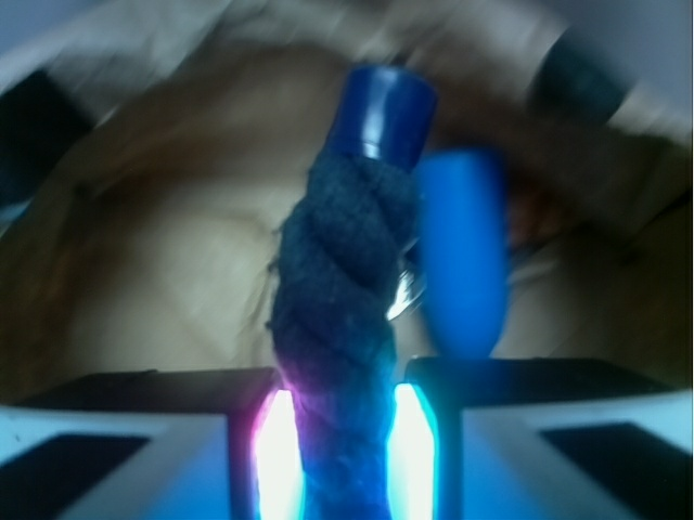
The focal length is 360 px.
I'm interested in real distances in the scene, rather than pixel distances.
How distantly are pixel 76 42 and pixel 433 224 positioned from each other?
0.131 meters

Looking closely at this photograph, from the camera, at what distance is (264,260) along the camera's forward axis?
174 millimetres

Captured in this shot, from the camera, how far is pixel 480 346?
0.148 m

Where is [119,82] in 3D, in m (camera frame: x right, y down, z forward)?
(-0.053, -0.046, 0.086)

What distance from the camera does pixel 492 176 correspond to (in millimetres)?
145

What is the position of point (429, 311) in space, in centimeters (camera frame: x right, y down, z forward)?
(4.4, 2.0, 15.7)

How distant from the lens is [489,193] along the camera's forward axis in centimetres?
14.5

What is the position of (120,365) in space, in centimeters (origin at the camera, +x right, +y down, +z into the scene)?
(-9.9, 4.8, 16.5)

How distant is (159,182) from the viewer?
0.578ft

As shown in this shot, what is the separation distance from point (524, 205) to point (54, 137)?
176 millimetres

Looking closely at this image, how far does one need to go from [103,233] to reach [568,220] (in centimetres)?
22.4

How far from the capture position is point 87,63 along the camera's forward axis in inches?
3.17

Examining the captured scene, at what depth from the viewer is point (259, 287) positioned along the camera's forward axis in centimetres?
17.2

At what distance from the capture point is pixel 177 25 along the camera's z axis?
3.22 inches

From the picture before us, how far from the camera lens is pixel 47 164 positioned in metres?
0.086

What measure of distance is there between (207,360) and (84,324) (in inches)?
2.50

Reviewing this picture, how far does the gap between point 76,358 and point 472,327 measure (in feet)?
0.599

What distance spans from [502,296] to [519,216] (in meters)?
0.040
